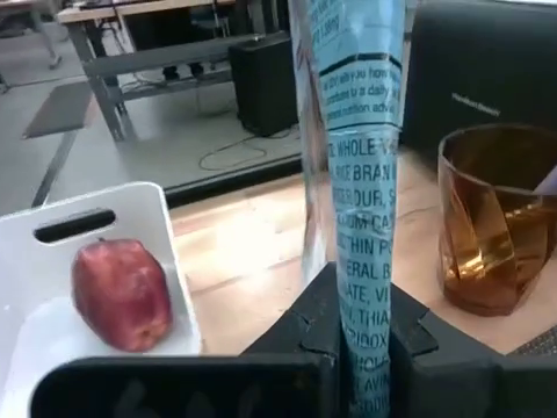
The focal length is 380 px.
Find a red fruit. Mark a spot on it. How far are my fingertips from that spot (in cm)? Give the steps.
Where the fingertips would meet: pixel (348, 278), depth ≈ 11.0 cm
Red fruit: pixel (120, 289), depth ≈ 23.8 cm
Forward = object depth − fingertip depth = 23.8 − 11.0 = 12.8 cm
Right of the fingertips ≈ -13.3 cm
Down from the fingertips ≈ 3.0 cm
Straight-line distance = √(forward² + right² + down²) = √(12.8² + (-13.3)² + 3.0²) = 18.7 cm
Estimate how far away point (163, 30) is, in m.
2.732
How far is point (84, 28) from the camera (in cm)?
229.4
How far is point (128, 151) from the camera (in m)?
2.440
